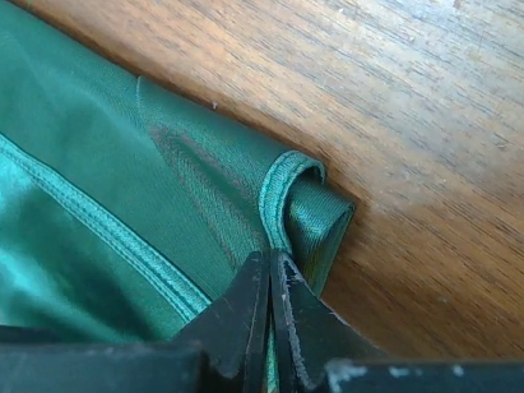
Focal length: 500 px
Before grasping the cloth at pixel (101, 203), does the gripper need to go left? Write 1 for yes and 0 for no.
1
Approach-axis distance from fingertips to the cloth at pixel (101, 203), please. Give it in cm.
Approx. 4.8 cm.
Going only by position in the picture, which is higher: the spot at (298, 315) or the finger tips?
The finger tips.
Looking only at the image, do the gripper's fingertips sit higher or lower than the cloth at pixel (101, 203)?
Lower.
